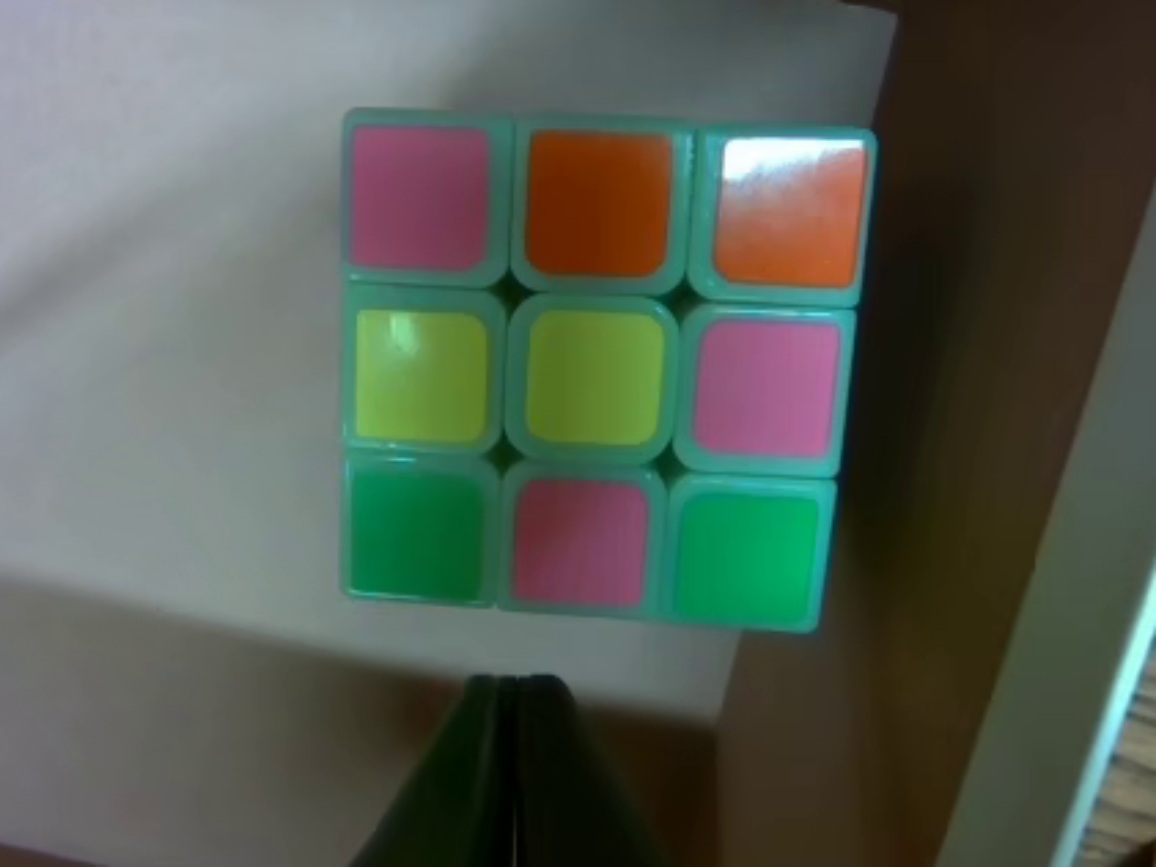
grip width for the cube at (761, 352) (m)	0.017
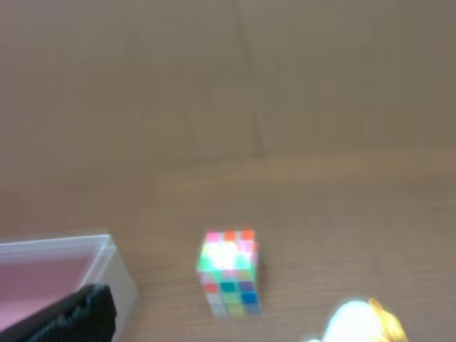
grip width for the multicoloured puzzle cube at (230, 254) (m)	0.058
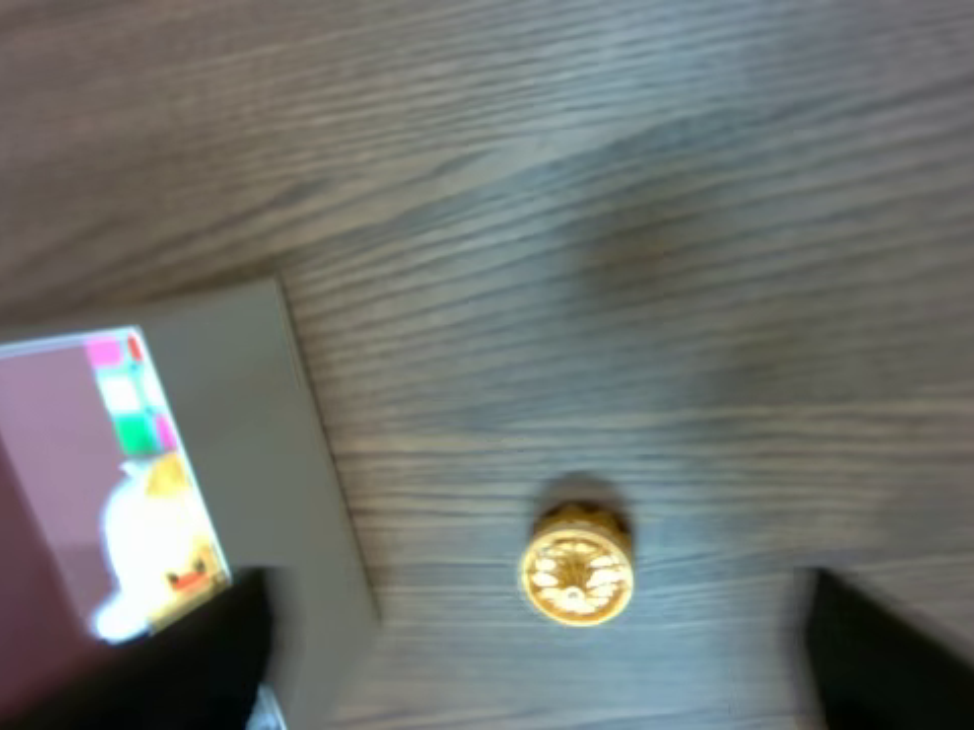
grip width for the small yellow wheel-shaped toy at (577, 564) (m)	0.049
